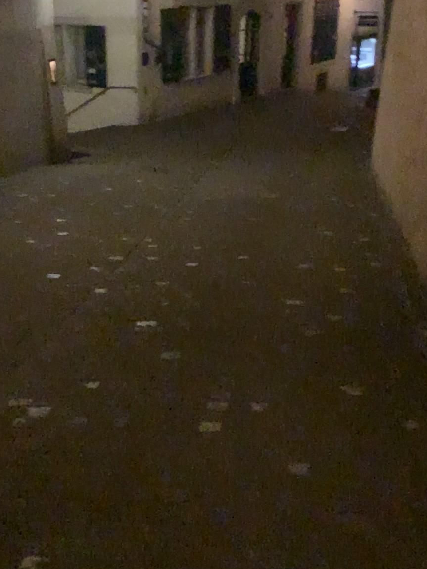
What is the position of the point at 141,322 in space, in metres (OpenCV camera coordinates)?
(-0.41, 0.22, 4.49)

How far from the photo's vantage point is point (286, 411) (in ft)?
10.8

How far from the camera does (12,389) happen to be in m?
3.53

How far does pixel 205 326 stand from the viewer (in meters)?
4.43

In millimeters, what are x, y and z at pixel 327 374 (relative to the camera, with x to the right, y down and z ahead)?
(532, 419, 3721)

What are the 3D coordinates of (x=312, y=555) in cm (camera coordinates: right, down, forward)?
(28, 78, 231)

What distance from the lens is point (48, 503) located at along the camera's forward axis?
2.58 metres

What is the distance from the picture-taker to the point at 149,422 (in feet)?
10.5

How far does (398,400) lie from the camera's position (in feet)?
11.2

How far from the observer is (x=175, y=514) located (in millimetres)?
2510

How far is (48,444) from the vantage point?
300cm

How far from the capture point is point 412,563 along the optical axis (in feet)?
7.47
